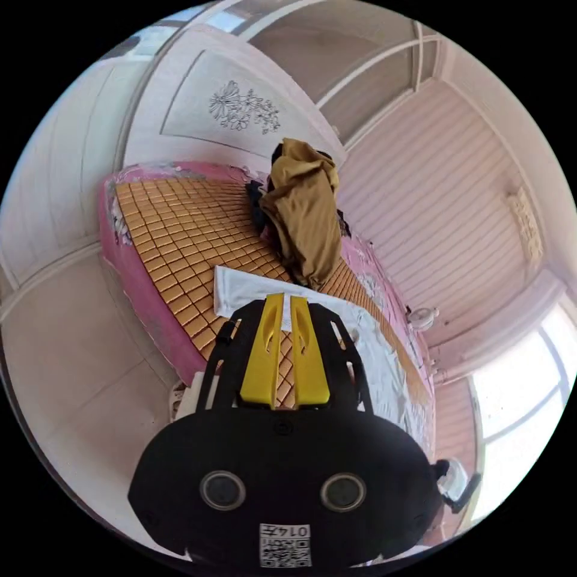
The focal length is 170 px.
**Question:** Which is closer to the camera if you compare the spot at pixel <247, 299> and the spot at pixel <390, 228>?
**Answer:** The spot at pixel <247, 299>

**Question:** Tell me the distance between the camera and the spot at pixel <258, 216>. (in meters)
**Answer:** Around 0.517 meters

**Question:** what is distance between the spot at pixel <247, 299> and the spot at pixel <390, 228>
(in meters)
**Answer:** Around 1.732 meters

**Question:** what is distance of the spot at pixel <406, 219> to the camera
(in meters)
**Answer:** Around 1.364 meters

